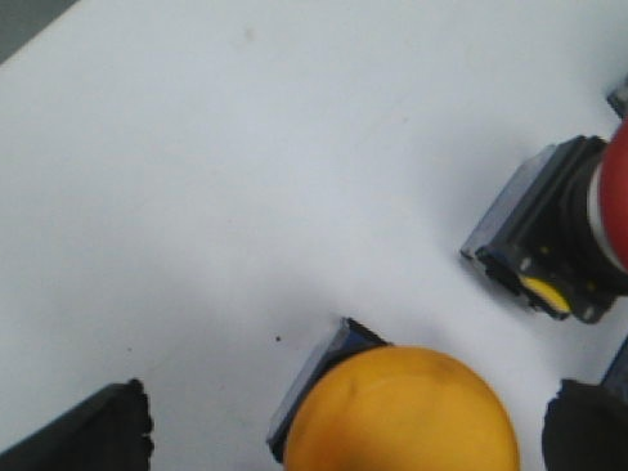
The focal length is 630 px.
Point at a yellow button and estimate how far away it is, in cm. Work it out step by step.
Pixel: (403, 451)
Endpoints: (286, 470), (517, 470)
Apparent span = 517 - 286 = 231 px
Real span ≈ 3.7 cm
Distance = focal length * real span / apparent span = 630 * 3.7 / 231 = 10.1 cm
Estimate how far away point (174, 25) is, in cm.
17.0
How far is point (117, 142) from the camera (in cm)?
16.7
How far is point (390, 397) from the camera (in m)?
0.098
